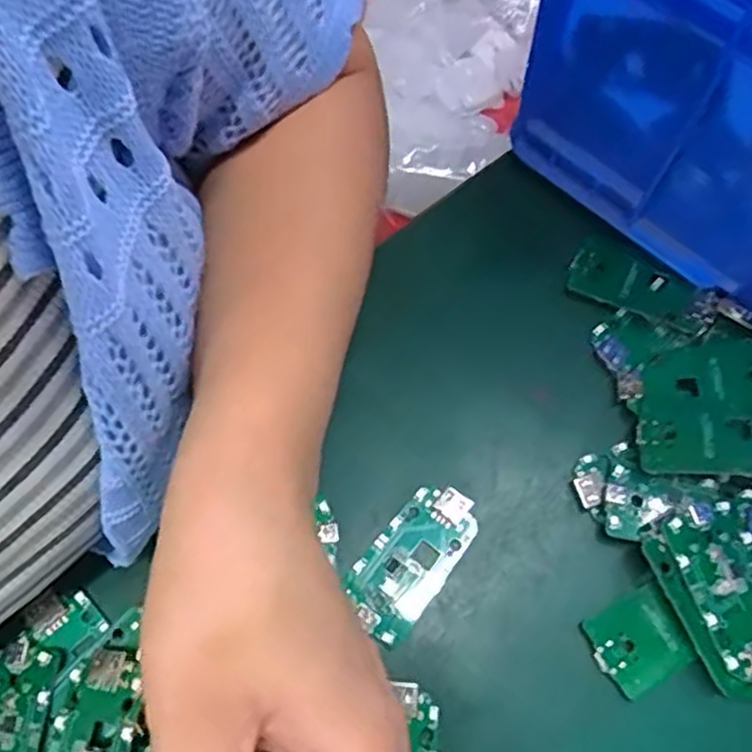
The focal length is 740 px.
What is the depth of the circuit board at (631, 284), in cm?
32.8
